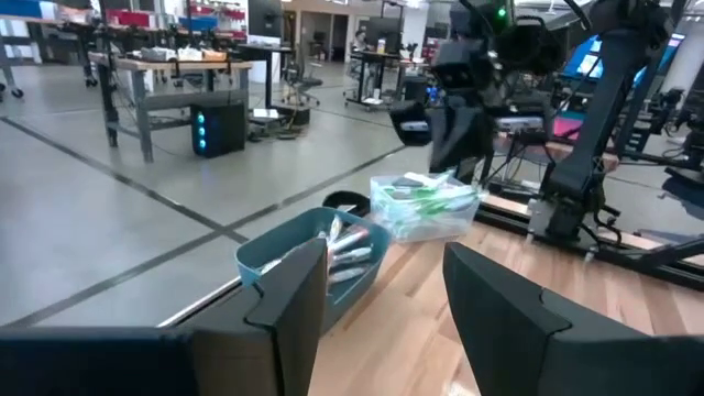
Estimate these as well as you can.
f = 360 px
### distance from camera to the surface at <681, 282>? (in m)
Maybe 0.62 metres.

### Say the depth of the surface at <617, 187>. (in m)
Estimated at 3.52 metres.

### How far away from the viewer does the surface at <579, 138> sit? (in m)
Somewhere near 0.65 metres.

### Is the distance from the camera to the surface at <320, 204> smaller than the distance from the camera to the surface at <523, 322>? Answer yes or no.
no

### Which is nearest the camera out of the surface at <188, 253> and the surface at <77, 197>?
The surface at <188, 253> is nearer.

